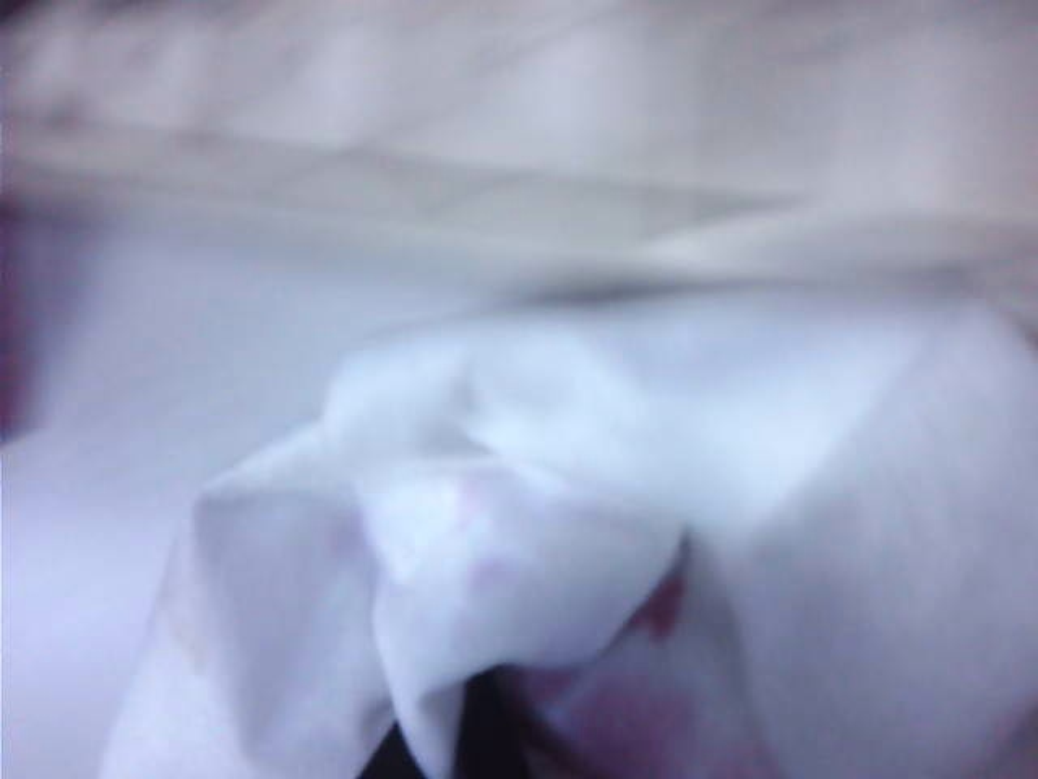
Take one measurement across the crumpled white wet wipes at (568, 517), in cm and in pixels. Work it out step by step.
Real size ≈ 6.3 cm
Endpoints: (568, 310), (568, 745)
Size in the image = 745 - 310 = 435 px
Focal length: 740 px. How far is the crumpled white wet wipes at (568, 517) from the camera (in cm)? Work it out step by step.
Depth = focal length * real size / size in the image = 740 * 6.3 / 435 = 10.7 cm
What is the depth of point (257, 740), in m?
0.118
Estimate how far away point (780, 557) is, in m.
0.112
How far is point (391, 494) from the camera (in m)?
0.117
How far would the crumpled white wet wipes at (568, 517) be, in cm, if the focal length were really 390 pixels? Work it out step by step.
Depth = focal length * real size / size in the image = 390 * 6.3 / 435 = 5.6 cm
